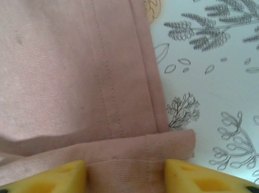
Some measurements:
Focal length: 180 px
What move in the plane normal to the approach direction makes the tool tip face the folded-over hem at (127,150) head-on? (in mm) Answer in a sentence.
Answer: To aim the arm at the folded-over hem at (127,150), jog it 1 mm to the right and 9 mm up.
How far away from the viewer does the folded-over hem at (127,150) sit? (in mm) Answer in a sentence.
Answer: The camera depth at the folded-over hem at (127,150) is 93 mm.
